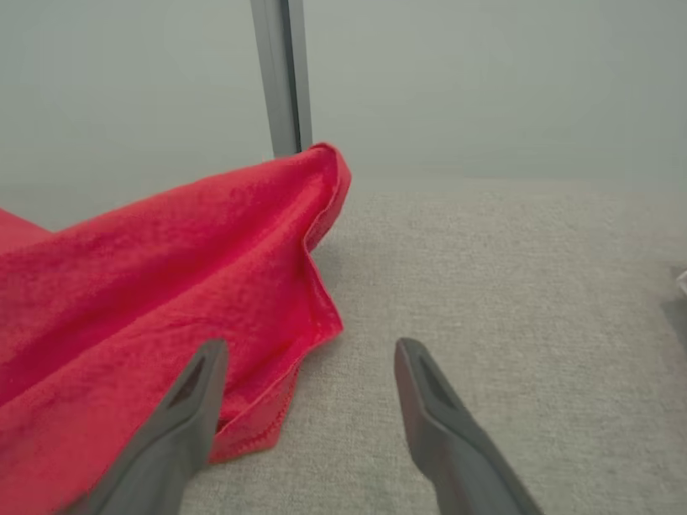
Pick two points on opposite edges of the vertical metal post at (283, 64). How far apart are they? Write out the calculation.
Actual span ≈ 6.5 cm
Edges: (260, 67), (306, 62)
Span in pixels = √((306 − 260)² + (67 − 62)²) = 46 px
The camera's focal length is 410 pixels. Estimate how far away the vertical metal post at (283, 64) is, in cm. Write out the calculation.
Distance = focal length × actual span / span in pixels = 410 × 6.5 / 46 = 57.9 cm
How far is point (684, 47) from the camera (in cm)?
45.7
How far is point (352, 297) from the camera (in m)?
0.216
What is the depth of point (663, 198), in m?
0.283
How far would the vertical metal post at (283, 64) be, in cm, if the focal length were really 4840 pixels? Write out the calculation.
Distance = focal length × actual span / span in pixels = 4840 × 6.5 / 46 = 683.9 cm
